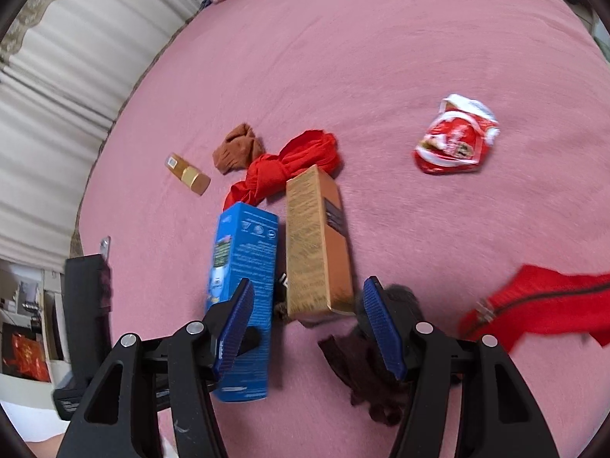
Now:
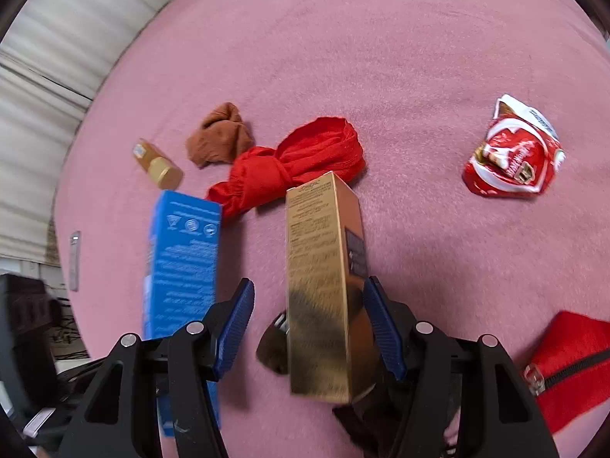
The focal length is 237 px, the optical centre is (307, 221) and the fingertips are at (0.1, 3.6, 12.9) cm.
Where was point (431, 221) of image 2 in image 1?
[390, 196]
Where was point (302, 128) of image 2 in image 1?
[295, 139]
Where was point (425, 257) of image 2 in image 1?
[387, 222]
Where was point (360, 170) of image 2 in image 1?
[337, 165]
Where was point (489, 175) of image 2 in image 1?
[432, 156]
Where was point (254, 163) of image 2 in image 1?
[264, 164]
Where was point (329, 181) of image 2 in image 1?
[313, 171]
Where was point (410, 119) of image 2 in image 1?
[376, 125]
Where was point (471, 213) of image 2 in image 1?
[422, 187]
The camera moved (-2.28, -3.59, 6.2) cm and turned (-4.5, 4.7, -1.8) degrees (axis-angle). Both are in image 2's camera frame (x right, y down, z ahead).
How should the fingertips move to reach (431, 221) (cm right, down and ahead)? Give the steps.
In image 1: (390, 196)
Lens distortion: too large to triangulate
Depth by eye ~ 13.8 cm
Right of the camera ~ 7.9 cm
Down from the camera ~ 0.0 cm
Offset = (right, down, depth) - fingertips = (7.9, 0.0, 13.8) - (0.1, 3.6, 12.9) = (7.8, -3.6, 0.9) cm
Is that point where the fingertips would close? no
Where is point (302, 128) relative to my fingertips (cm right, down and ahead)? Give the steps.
In image 1: (295, 139)
Lens distortion: small
Corrected for the turn = (295, 139) rotated by (4.5, -4.7, 1.8) degrees = (278, 116)
Parallax in x = 278 - 302 = -24 px
Pixels from centre = 278 - 307 = -29 px
Depth = (focal length * move right - pixels from centre * move ahead) / parallax = (237 * (-2.28) - (-29) * 6.2) / (-24) = (-540.36 - (-179.8)) / (-24) = -360.56 / (-24) = 15.0 cm
Right of the camera ~ -0.4 cm
Down from the camera ~ -6.3 cm
Offset = (right, down, depth) - fingertips = (-0.4, -6.3, 15.0) - (0.1, 3.6, 12.9) = (-0.5, -9.9, 2.1) cm
Is that point where the fingertips would close? no
